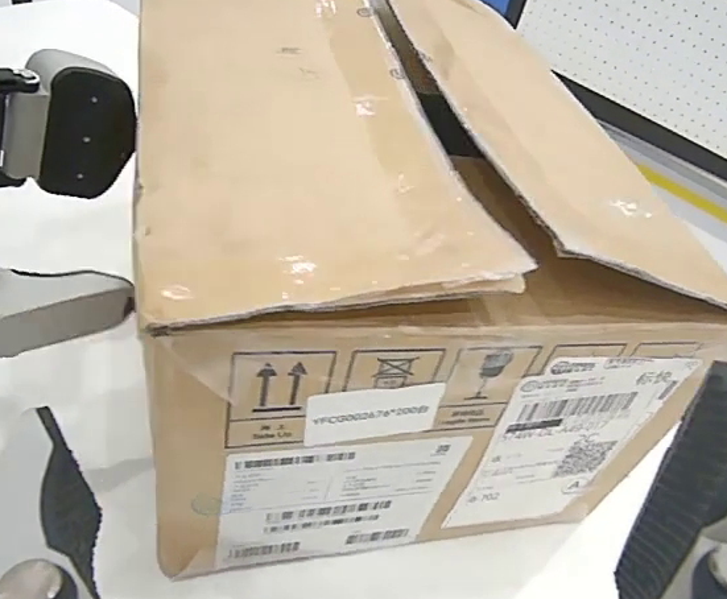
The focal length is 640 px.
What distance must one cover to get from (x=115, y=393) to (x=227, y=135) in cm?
18.5

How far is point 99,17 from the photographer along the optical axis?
2.302ft

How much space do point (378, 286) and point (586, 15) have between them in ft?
7.711

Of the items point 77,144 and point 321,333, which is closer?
point 321,333

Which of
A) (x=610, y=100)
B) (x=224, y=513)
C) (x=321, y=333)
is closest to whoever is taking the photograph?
(x=321, y=333)

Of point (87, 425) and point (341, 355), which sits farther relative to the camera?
point (87, 425)

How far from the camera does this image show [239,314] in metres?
0.187

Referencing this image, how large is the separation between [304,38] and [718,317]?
0.743ft

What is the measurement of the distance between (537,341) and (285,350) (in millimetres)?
90

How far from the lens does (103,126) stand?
0.289m

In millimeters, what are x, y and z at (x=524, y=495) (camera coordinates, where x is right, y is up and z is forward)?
(80, -102, 318)

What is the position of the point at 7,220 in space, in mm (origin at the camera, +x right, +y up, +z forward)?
(-245, 51, 452)

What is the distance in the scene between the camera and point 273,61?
0.298 m

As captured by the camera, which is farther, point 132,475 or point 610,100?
point 610,100

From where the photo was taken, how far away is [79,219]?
0.467 metres

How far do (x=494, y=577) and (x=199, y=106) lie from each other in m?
0.270

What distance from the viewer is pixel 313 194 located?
0.229 m

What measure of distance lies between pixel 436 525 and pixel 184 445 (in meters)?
0.153

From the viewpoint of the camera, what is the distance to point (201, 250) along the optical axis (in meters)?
0.204

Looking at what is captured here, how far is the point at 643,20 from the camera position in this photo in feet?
6.933

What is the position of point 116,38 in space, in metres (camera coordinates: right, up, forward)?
(-0.252, 0.261, 0.672)

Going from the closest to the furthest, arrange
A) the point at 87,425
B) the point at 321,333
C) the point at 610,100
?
the point at 321,333
the point at 87,425
the point at 610,100

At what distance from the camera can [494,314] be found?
0.731 ft
